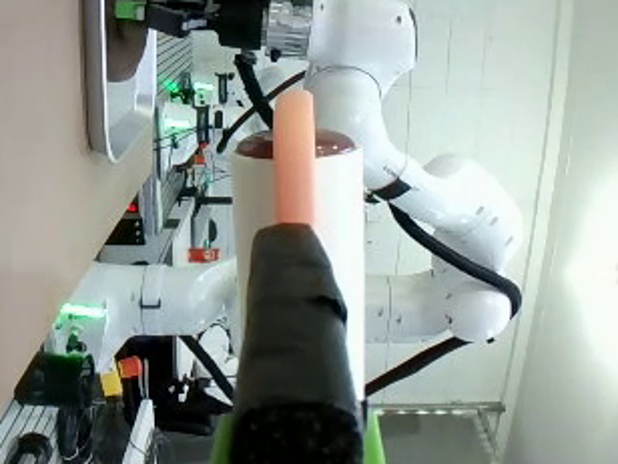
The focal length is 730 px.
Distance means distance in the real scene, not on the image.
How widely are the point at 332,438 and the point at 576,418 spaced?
3.904 m

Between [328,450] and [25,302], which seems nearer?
[328,450]

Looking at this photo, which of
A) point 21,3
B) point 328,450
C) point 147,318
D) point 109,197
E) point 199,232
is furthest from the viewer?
point 199,232

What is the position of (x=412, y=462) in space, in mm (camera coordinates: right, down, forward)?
(654, 1417, 4319)

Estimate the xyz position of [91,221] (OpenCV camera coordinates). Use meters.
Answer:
(-0.252, -0.011, 0.820)

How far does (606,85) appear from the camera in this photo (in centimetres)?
333.2

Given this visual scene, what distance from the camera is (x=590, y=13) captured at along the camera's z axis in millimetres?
3471

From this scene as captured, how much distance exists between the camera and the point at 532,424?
4254mm

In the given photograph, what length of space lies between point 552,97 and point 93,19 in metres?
3.670

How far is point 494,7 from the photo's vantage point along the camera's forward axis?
12.507ft

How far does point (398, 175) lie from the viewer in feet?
2.828

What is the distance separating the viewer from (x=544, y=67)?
3927mm

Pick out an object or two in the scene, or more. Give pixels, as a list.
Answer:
- lint roller [297, 195]

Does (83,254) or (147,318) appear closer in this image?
(83,254)

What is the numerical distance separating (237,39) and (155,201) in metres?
1.430

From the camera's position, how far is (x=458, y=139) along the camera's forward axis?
13.419 ft

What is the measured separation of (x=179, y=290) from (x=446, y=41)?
315.7 centimetres

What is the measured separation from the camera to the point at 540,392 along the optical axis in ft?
13.582
